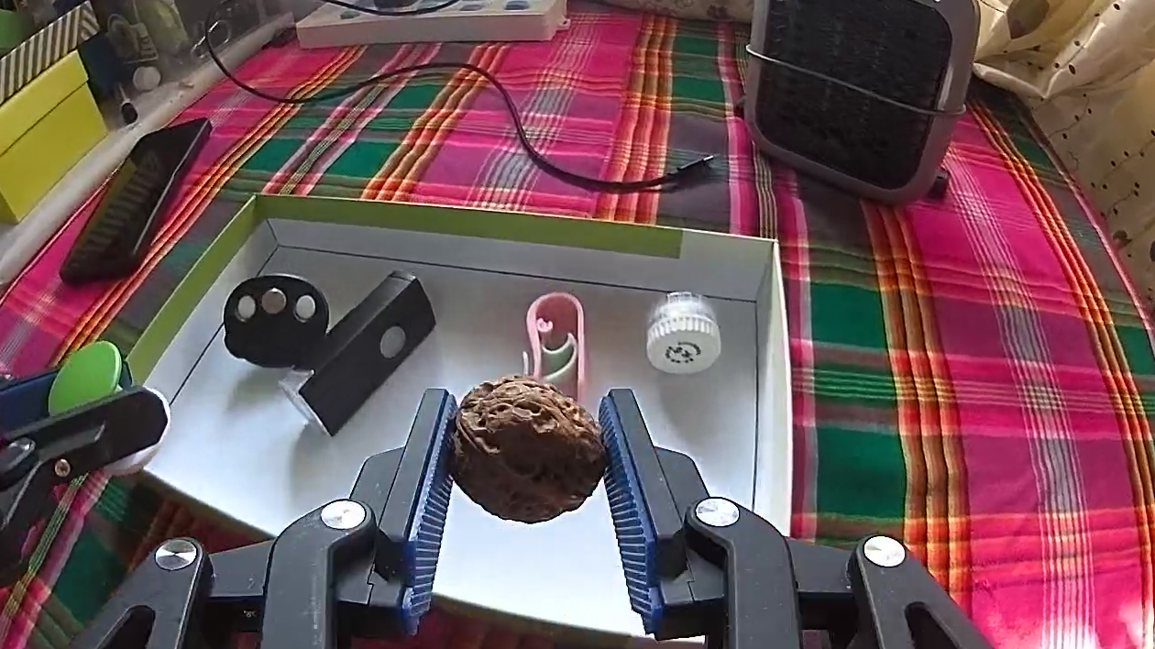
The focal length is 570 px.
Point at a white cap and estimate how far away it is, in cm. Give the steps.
Location: (681, 326)
Edge pixels: (647, 333), (719, 333)
Span in the image = 719 - 647 = 72 px
Physical span: about 2.5 cm
Depth = focal length * physical span / span in the image = 570 * 2.5 / 72 = 19.8 cm
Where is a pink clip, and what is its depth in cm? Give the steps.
Location: (554, 322)
Edge pixels: (529, 346), (584, 345)
Span in the image = sqrt((584 - 529)^2 + (346 - 345)^2) = 55 px
Physical span: about 2.0 cm
Depth = focal length * physical span / span in the image = 570 * 2.0 / 55 = 20.7 cm
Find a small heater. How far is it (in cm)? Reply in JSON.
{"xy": [864, 32], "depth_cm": 21.1}
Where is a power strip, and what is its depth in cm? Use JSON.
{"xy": [523, 16], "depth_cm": 42.6}
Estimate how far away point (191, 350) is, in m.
0.22
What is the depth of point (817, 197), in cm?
26.9
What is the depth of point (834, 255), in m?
0.24
